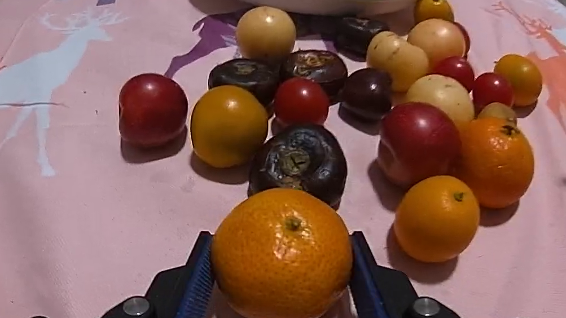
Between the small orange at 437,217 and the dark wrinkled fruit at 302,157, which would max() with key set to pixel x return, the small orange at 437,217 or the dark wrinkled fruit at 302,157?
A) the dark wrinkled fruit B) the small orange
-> B)
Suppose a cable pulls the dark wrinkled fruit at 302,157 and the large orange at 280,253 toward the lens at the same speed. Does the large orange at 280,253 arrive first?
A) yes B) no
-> A)
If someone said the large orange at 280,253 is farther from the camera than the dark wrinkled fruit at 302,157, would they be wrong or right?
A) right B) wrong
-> B)
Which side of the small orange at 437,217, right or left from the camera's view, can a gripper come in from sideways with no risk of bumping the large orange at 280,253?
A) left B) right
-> B)
